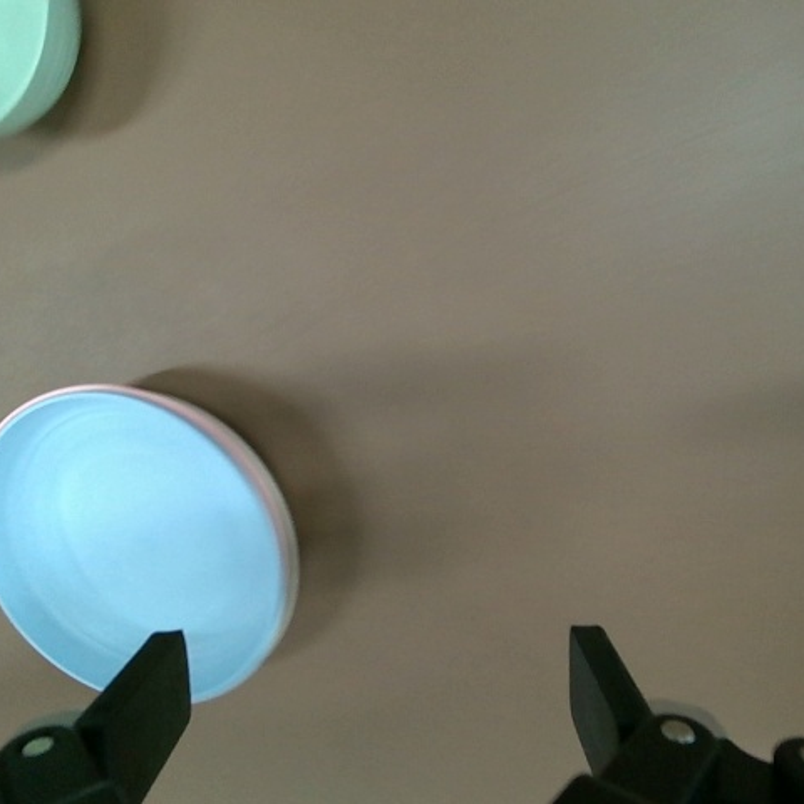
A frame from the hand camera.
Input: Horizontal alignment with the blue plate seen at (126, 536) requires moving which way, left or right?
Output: left
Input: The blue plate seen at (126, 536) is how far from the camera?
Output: 15.6 in
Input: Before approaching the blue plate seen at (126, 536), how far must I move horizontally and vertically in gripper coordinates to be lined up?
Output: left by 6.7 in, down by 1.9 in
